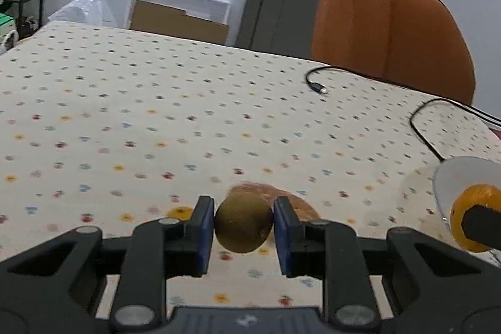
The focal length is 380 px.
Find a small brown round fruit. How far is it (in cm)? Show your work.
Location: (242, 224)
Edges: (229, 249), (256, 195)
Apparent span = sqrt((256 - 229)^2 + (249 - 195)^2) = 60 px
Actual span ≈ 2.3 cm
Depth = focal length * actual span / apparent span = 380 * 2.3 / 60 = 14.6 cm
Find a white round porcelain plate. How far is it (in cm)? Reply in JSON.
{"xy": [456, 174], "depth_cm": 31.0}
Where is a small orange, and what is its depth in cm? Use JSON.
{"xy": [478, 194], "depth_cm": 17.7}
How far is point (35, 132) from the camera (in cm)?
27.4
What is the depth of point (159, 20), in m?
1.66
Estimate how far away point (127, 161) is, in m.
0.28
